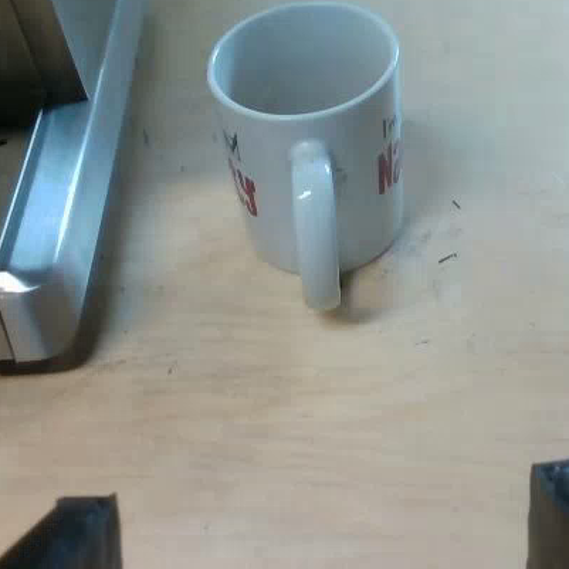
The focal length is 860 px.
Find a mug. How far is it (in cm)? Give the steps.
Location: (362, 203)
Endpoints: (227, 159), (400, 154)
Size in the image = sqrt((400 - 227)^2 + (159 - 154)^2) = 173 px
Real size ≈ 7.7 cm
Depth = focal length * real size / size in the image = 860 * 7.7 / 173 = 38.3 cm
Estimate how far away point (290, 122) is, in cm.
34.5
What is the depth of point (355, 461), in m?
0.35
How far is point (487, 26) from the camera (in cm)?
52.7
